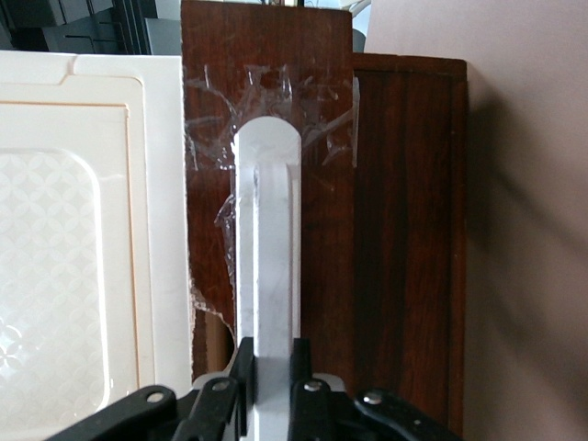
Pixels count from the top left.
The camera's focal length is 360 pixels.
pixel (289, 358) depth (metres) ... 0.137
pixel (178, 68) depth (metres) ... 0.252
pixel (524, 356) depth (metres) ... 0.214
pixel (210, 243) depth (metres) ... 0.186
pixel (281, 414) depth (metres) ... 0.139
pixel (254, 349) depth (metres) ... 0.145
